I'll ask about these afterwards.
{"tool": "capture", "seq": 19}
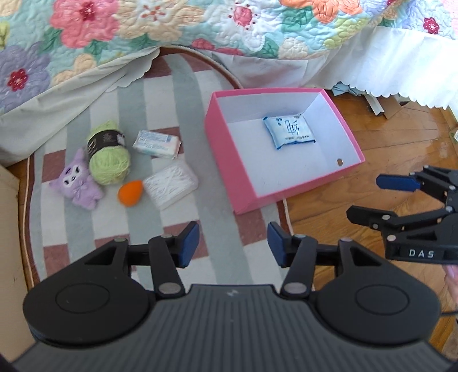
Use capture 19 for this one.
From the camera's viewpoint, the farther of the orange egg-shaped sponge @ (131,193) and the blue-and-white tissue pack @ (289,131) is the blue-and-white tissue pack.
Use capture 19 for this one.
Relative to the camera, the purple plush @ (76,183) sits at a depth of 31.5 cm.
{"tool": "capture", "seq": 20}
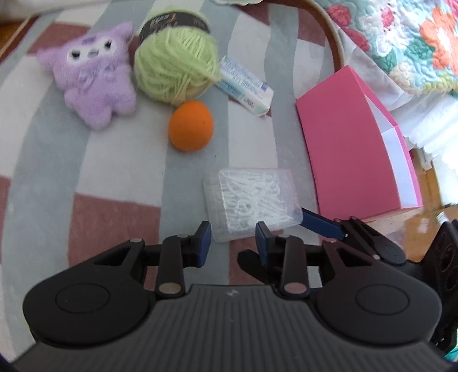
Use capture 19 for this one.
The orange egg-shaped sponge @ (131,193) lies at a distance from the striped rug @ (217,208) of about 16.1 cm.
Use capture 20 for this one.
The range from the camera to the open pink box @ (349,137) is 23.7 cm.
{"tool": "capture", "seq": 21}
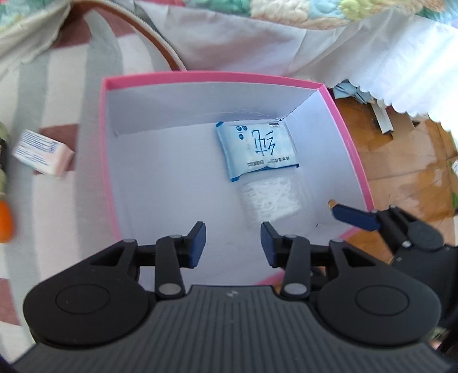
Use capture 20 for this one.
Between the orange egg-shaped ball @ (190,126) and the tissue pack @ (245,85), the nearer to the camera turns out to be the orange egg-shaped ball.
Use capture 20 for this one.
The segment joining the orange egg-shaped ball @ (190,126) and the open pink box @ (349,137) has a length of 19.5 cm.
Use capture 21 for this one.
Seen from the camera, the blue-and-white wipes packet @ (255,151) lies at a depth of 29.2 cm.
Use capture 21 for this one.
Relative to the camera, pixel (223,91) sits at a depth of 23.1 cm.
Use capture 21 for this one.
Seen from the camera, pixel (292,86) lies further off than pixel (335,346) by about 22.4 cm.
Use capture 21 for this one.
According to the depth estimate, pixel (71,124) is 22.8 cm from the camera.
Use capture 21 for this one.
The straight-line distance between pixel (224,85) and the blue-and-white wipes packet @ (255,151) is 10.5 cm.
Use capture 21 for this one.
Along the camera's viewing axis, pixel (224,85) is 22.1 cm out.
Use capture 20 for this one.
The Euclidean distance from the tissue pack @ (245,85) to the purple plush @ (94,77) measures 16.9 cm.
